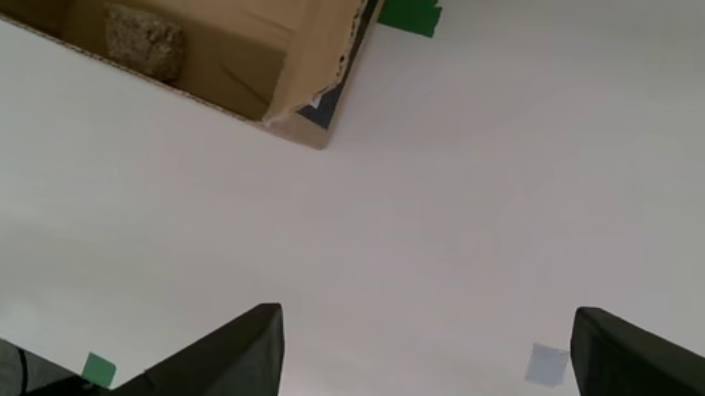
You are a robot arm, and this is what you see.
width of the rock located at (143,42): 6 centimetres
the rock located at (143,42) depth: 39 centimetres
